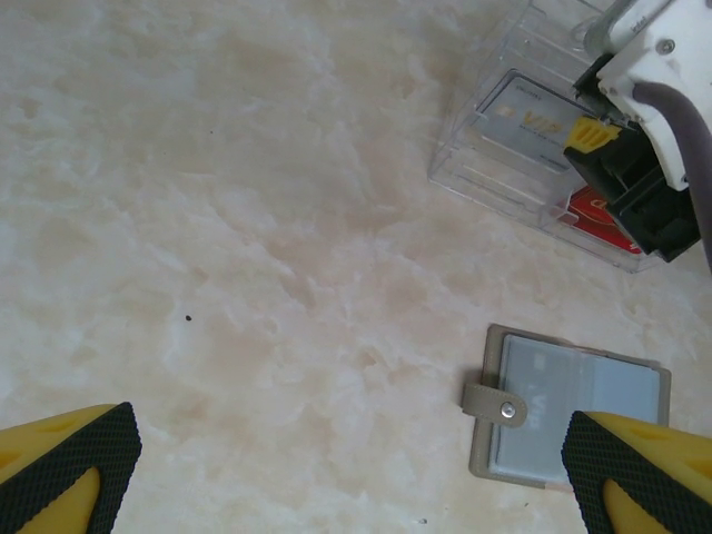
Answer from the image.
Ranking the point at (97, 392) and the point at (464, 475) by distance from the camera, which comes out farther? point at (464, 475)
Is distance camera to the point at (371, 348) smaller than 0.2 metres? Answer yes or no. no
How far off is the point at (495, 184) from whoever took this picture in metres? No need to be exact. 0.34
